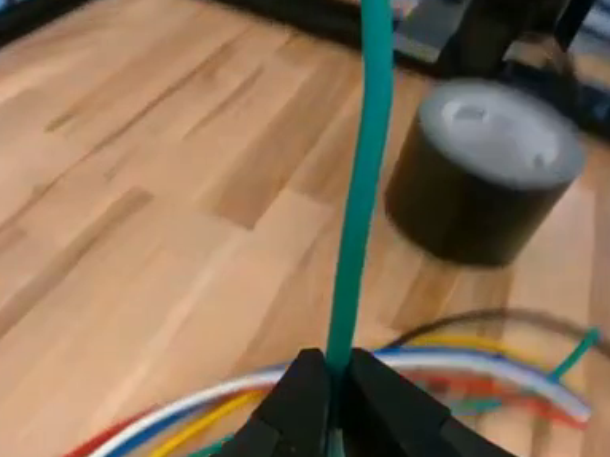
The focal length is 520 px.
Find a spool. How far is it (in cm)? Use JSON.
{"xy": [489, 164], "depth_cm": 29.0}
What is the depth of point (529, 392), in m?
0.284
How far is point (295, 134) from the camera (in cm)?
40.9
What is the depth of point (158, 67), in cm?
44.2
